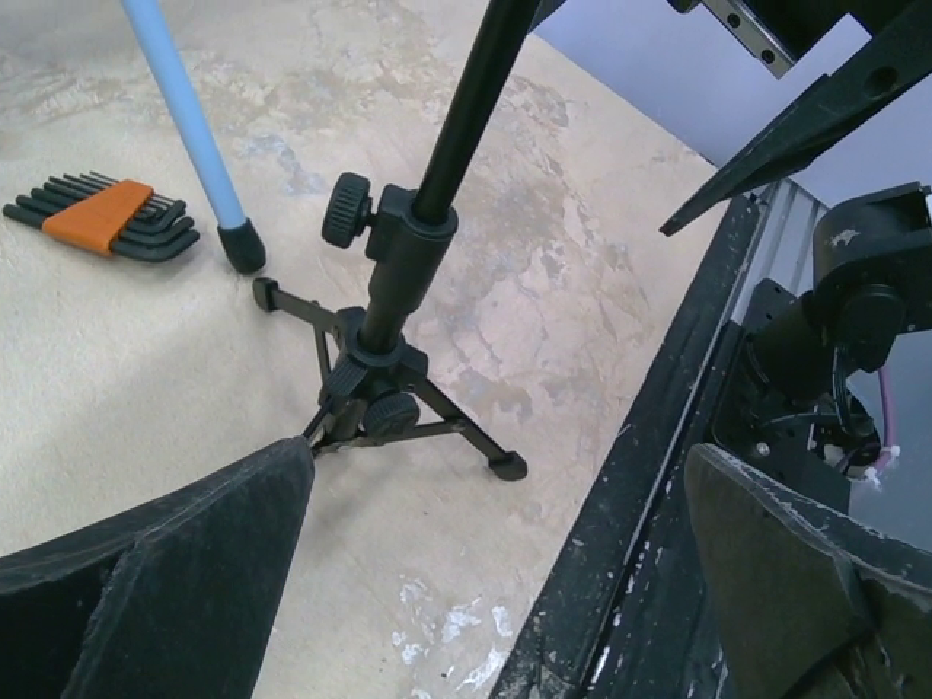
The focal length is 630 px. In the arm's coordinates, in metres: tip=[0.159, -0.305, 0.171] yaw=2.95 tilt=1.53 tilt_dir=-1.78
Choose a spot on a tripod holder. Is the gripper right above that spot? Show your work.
Tripod holder: pixel (376, 382)
Going straight down, the gripper lands at: (365, 634)
Offset right in the picture ≈ -0.024 m
Offset up in the picture ≈ 0.064 m
Picture right, in the arm's axes = (cos(yaw), sin(yaw)) = (cos(2.95), sin(2.95)) = (-0.982, 0.190)
Picture up, in the arm's axes = (-sin(yaw), cos(yaw)) = (-0.190, -0.982)
Move = offset right × picture right + offset up × picture up = -0.024 × (-0.982, 0.190) + 0.064 × (-0.190, -0.982) = (0.011, -0.067) m
New position = tip + move = (0.159, -0.305) + (0.011, -0.067) = (0.170, -0.372) m
Distance to move = √(0.011² + (-0.067)²) = 0.068 m
Lined up (within 0.02 m)? 0.068 ≥ 0.02, so no
